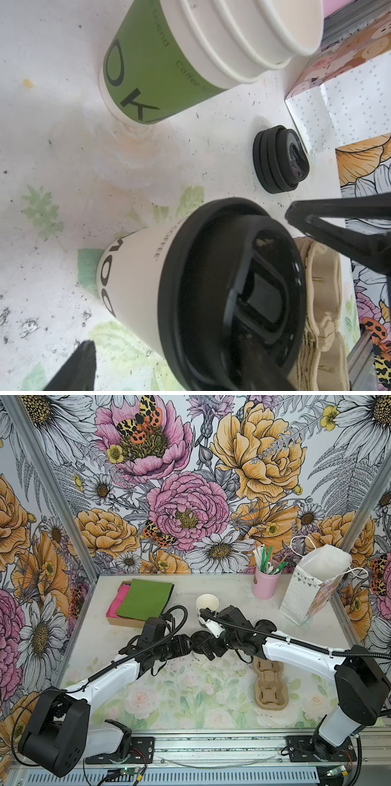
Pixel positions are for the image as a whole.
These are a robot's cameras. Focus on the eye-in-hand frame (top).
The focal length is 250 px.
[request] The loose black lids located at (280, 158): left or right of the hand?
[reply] Right
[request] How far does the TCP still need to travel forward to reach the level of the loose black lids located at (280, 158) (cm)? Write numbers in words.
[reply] Twenty-six centimetres
